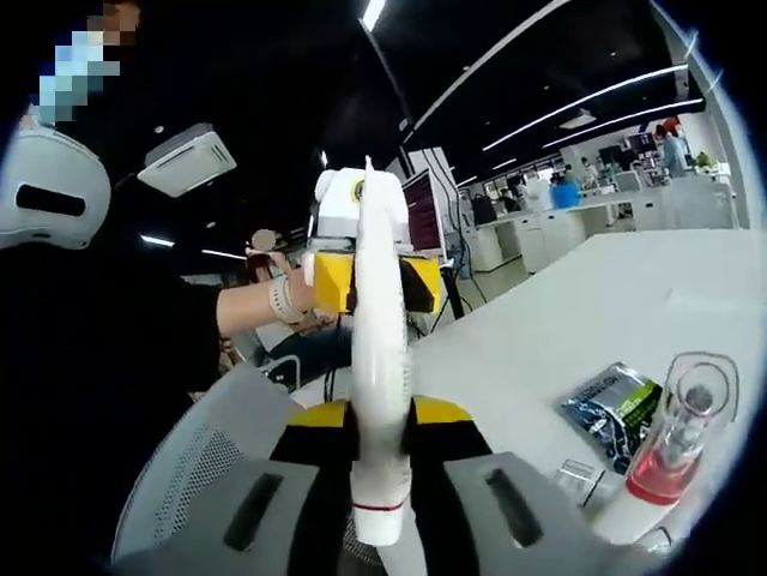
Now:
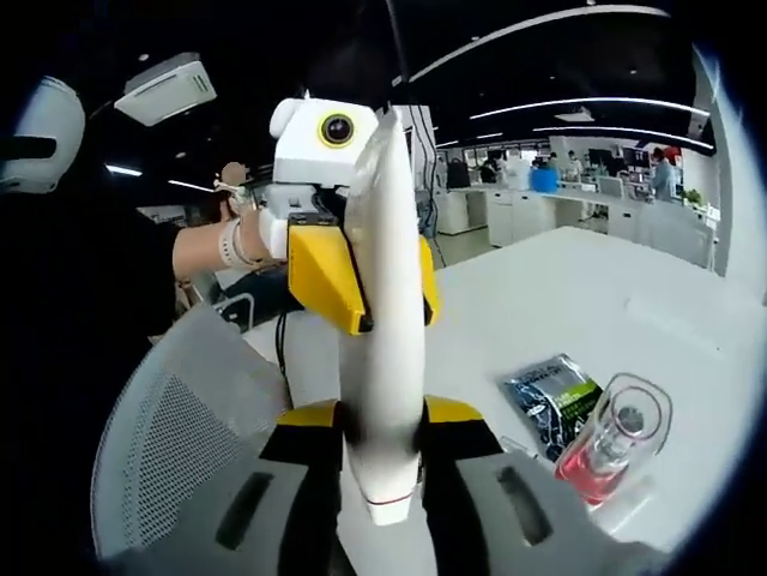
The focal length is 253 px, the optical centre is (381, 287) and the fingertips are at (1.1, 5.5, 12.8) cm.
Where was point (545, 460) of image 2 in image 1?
[612, 473]
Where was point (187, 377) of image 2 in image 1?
[230, 433]
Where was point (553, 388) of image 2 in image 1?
[612, 399]
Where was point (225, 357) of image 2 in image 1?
[271, 412]
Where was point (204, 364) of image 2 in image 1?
[248, 419]
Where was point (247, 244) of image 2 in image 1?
[295, 295]
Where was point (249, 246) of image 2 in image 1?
[297, 297]
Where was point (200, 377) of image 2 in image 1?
[245, 432]
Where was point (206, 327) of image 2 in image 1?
[250, 383]
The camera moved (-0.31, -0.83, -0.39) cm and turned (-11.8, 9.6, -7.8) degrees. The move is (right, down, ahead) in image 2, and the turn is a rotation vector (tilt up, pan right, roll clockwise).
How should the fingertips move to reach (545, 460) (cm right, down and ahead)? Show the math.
Same point in image 1: (612, 473)
Lens distortion: too large to triangulate
Depth ≈ 15.9 cm
Right of the camera ≈ 15.6 cm
Down from the camera ≈ 16.4 cm
From the fingertips = (right, down, depth) - fingertips = (15.6, 16.4, 15.9) - (1.1, 5.5, 12.8) = (14.5, 10.9, 3.1) cm
Between the fingers? no
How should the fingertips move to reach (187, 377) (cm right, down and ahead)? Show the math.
Same point in image 1: (230, 433)
Lens distortion: too large to triangulate
Depth ≈ 18.7 cm
Right of the camera ≈ -19.6 cm
Down from the camera ≈ 9.1 cm
From the fingertips = (right, down, depth) - fingertips = (-19.6, 9.1, 18.7) - (1.1, 5.5, 12.8) = (-20.7, 3.6, 5.9) cm
Between the fingers? no
